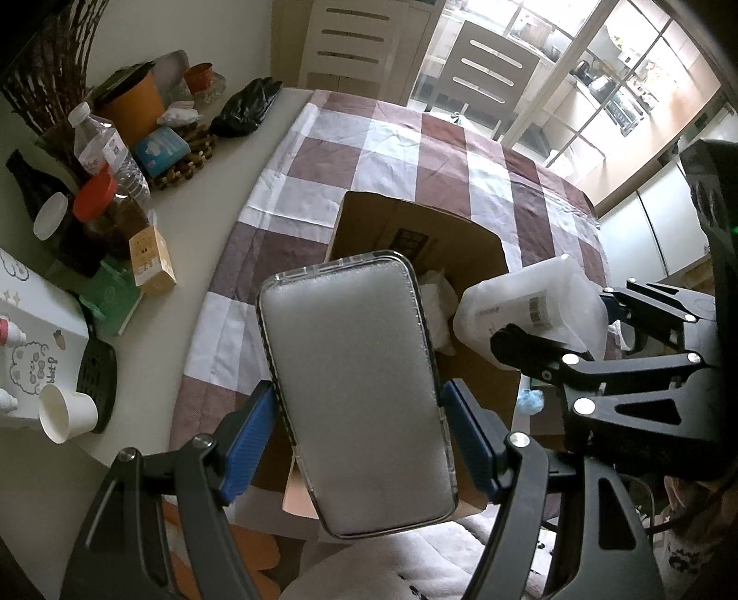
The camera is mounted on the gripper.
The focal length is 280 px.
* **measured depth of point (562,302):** 4.1 inches
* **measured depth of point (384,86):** 35.6 inches
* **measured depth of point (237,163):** 15.6 inches
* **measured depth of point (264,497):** 10.6 inches
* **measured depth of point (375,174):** 17.0 inches
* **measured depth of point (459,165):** 18.9 inches
